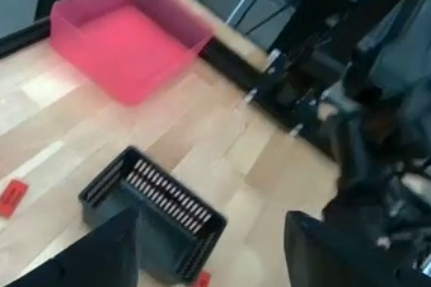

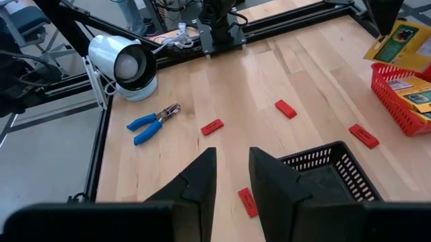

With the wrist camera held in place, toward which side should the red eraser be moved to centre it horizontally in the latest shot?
left
